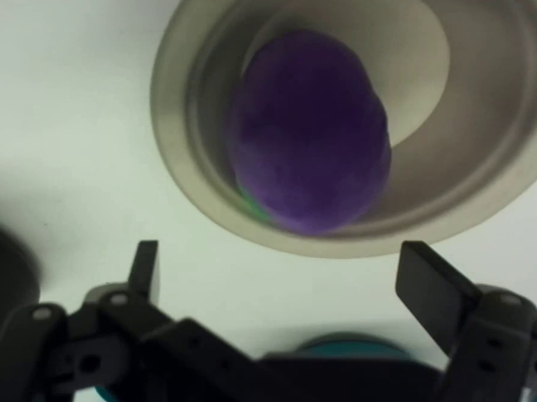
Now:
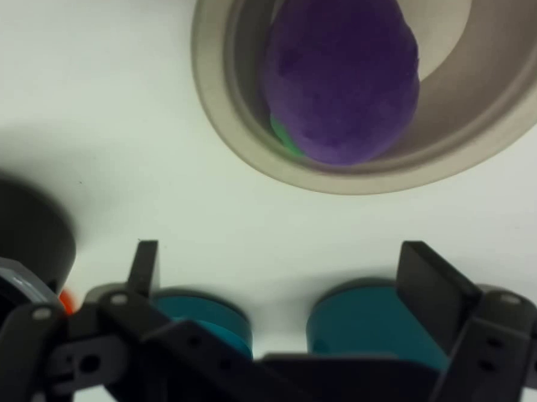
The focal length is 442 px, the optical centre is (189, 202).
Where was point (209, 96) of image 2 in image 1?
[171, 154]
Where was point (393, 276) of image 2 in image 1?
[371, 332]
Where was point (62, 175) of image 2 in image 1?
[26, 217]
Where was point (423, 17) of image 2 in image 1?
[398, 81]
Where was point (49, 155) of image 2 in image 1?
[12, 196]
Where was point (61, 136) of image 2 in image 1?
[24, 178]
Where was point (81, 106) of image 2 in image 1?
[45, 149]
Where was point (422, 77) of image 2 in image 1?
[394, 143]
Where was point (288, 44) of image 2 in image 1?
[249, 111]
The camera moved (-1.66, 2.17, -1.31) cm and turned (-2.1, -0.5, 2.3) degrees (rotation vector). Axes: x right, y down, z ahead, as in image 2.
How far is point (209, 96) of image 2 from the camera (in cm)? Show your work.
Match in image 1: (171, 154)
Lens distortion: small
With the camera's turn undone = (171, 154) rotated by (2.1, 0.5, -2.3) degrees = (173, 138)
Parallax in y = 138 − 96 = 42 px
Pixels from centre = 138 − 202 = -64 px
Depth = (focal length × move down − pixels from centre × move ahead) ÷ parallax = (442 × 2.17 − (-64) × (-1.31)) ÷ 42 = (959.14 − 83.84) ÷ 42 = 875.3 ÷ 42 = 20.8 cm
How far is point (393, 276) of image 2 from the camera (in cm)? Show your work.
Match in image 1: (371, 332)
Lens distortion: small
With the camera's turn undone = (371, 332) rotated by (2.1, 0.5, -2.3) degrees = (378, 308)
Parallax in y = 308 − 276 = 32 px
Pixels from centre = 308 − 202 = 106 px
Depth = (focal length × move down − pixels from centre × move ahead) ÷ parallax = (442 × 2.17 − 106 × (-1.31)) ÷ 32 = (959.14 − (-138.86)) ÷ 32 = 1098 ÷ 32 = 34.3 cm
